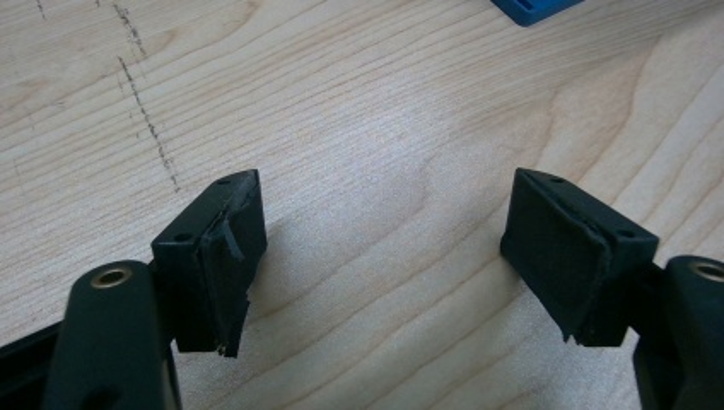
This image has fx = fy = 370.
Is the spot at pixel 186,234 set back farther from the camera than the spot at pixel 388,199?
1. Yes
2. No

2.

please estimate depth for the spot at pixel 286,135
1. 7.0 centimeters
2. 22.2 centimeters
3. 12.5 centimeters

3.

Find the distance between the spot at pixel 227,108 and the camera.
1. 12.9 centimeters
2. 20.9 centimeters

1.

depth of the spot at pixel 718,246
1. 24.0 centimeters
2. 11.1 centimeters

2.

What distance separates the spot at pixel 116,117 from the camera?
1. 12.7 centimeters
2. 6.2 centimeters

1.

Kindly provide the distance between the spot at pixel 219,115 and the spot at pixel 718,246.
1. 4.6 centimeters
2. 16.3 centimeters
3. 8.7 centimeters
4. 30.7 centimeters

2.

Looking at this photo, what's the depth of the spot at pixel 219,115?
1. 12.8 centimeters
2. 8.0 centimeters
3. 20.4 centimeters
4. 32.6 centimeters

1.

